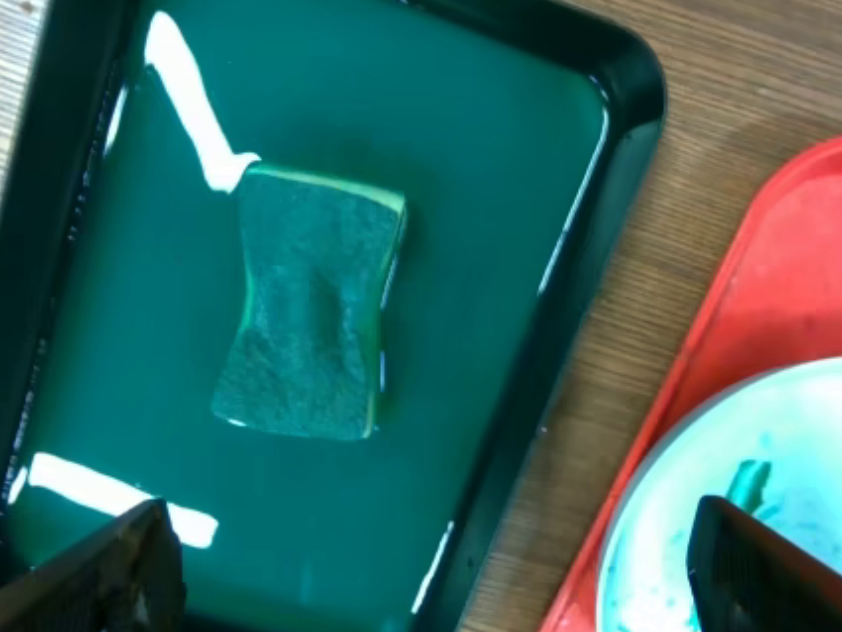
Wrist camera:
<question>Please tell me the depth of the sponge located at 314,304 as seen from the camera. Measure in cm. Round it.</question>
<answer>22 cm</answer>
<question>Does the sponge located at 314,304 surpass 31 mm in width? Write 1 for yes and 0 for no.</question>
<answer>1</answer>
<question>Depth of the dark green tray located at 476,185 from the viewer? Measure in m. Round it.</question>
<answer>0.24 m</answer>
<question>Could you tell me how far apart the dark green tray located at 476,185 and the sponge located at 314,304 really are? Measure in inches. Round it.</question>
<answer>3 in</answer>
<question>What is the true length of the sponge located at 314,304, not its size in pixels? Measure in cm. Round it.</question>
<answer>9 cm</answer>
